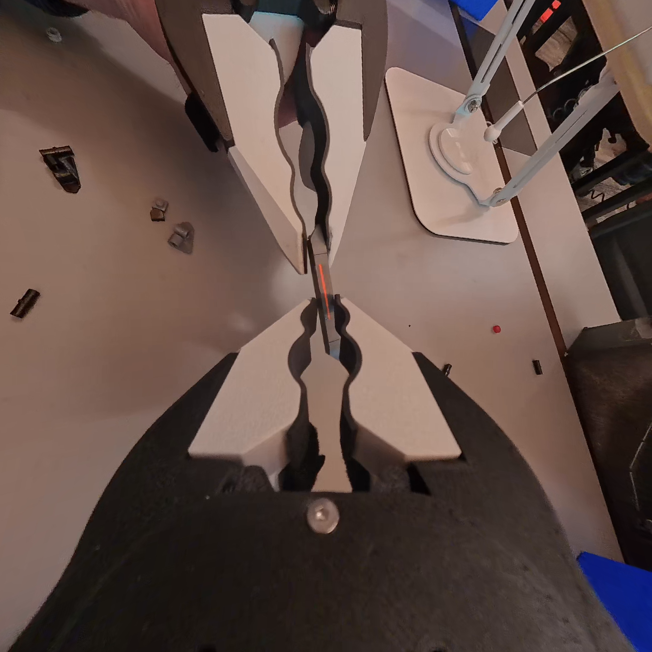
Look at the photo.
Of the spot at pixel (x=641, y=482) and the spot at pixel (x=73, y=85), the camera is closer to the spot at pixel (x=73, y=85).
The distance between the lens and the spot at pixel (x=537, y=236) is 374 mm.
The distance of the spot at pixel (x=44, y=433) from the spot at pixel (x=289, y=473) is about 134 mm.
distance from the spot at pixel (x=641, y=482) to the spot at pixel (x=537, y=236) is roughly 296 mm
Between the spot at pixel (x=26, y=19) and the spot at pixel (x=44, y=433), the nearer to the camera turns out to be the spot at pixel (x=44, y=433).
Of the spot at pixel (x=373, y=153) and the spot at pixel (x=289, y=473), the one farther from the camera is the spot at pixel (x=373, y=153).
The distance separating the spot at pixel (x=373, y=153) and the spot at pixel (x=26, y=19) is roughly 276 mm.
